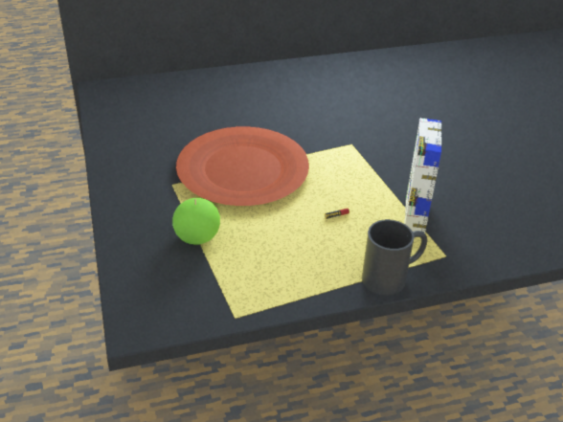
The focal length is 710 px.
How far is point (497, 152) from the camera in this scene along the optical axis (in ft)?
4.57

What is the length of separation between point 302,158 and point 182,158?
0.732 feet

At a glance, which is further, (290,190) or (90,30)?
(90,30)

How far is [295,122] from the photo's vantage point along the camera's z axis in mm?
1455

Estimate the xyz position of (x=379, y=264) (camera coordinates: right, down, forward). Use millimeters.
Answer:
(145, 79, 1058)

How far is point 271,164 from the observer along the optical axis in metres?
1.34

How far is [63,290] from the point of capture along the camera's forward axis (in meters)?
2.37

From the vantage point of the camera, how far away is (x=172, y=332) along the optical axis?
3.377 feet

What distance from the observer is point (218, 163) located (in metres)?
1.33

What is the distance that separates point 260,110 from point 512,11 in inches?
28.62

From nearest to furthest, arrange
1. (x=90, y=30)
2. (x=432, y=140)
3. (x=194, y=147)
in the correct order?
(x=432, y=140) → (x=194, y=147) → (x=90, y=30)

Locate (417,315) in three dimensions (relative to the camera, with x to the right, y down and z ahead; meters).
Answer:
(0.441, 0.337, 2.327)

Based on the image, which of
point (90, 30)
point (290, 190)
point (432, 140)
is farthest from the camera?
point (90, 30)

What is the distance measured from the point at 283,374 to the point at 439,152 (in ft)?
3.97

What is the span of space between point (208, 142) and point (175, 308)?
0.41m

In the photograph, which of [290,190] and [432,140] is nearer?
[432,140]

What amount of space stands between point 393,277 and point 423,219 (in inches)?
6.25

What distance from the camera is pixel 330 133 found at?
4.689 feet

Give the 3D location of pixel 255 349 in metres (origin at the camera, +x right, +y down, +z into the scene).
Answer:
(-0.080, 0.423, 2.202)

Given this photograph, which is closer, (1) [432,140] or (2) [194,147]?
(1) [432,140]

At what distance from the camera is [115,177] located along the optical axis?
1.30 meters

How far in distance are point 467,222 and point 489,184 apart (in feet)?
0.41

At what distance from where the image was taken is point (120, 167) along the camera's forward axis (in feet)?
4.34
